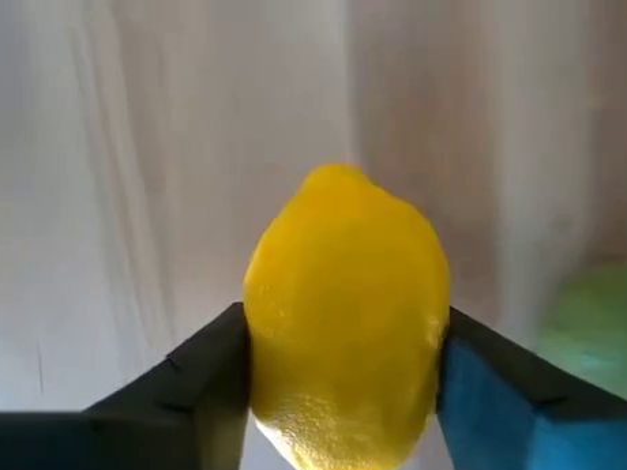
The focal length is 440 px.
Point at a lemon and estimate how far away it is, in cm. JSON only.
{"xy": [346, 277], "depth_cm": 8.4}
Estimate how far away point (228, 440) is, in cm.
7.8
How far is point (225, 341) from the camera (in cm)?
8.1
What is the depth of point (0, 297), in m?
0.156
